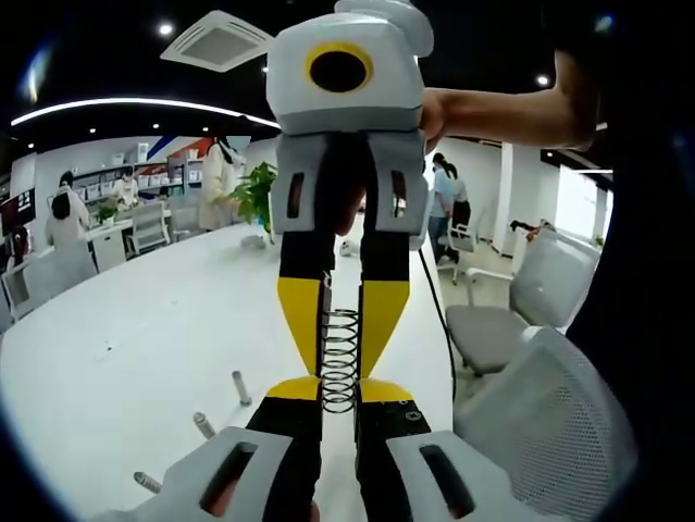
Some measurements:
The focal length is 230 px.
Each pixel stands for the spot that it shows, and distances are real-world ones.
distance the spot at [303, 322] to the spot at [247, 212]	76.3 cm
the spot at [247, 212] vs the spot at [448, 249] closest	The spot at [247, 212]
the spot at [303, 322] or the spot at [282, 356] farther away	The spot at [282, 356]
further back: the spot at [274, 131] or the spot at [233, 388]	The spot at [274, 131]
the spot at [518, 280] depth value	95.5 cm
